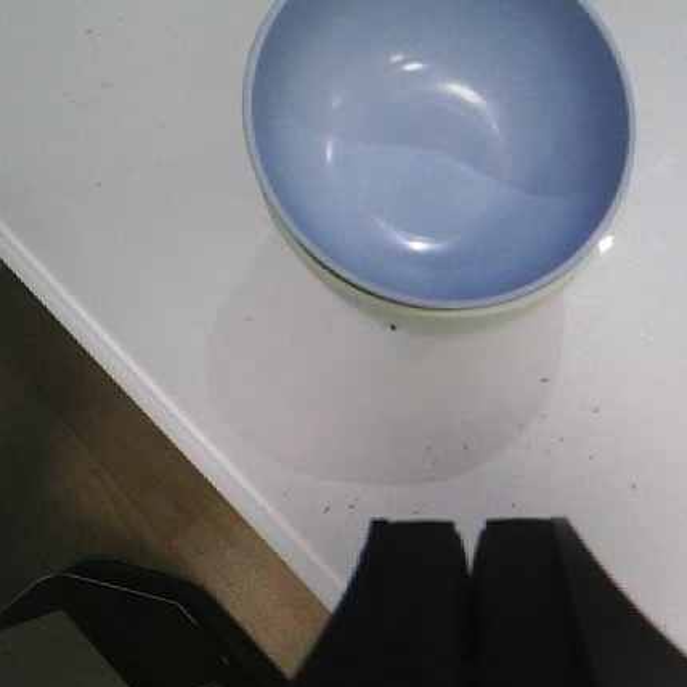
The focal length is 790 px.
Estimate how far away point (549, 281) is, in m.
0.268
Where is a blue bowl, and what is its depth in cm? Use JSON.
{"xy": [440, 143], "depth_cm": 32.8}
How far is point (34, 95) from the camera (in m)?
0.356
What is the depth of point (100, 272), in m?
0.326
